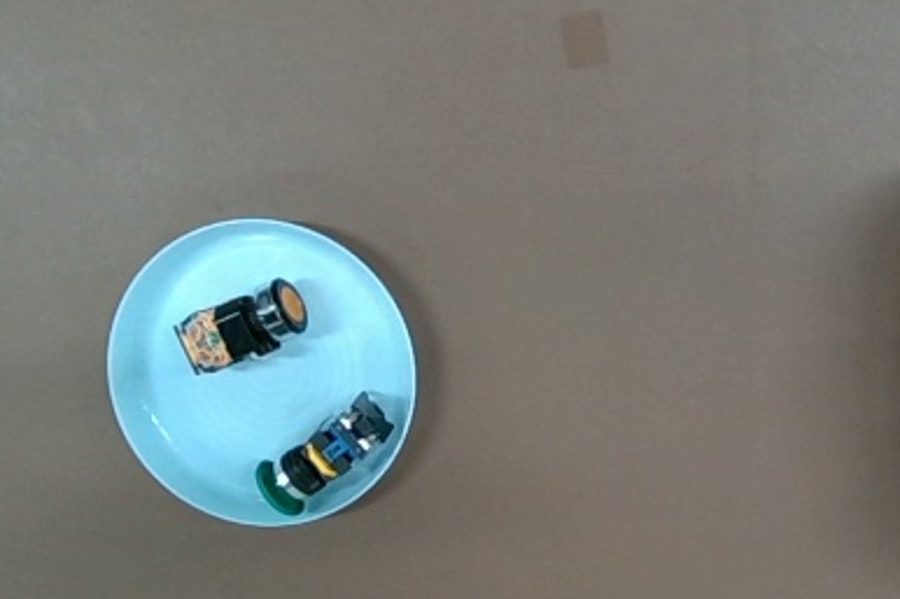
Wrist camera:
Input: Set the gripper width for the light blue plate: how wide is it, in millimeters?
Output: 185
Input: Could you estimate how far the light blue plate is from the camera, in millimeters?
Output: 554
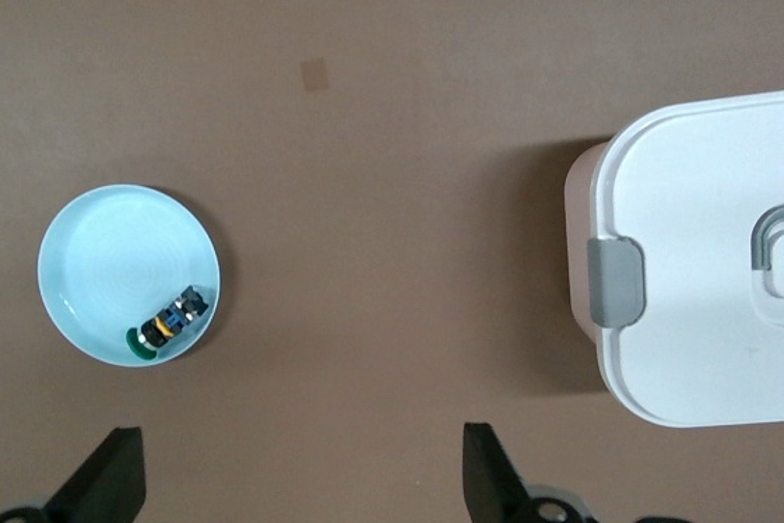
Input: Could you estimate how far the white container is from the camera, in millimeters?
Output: 374
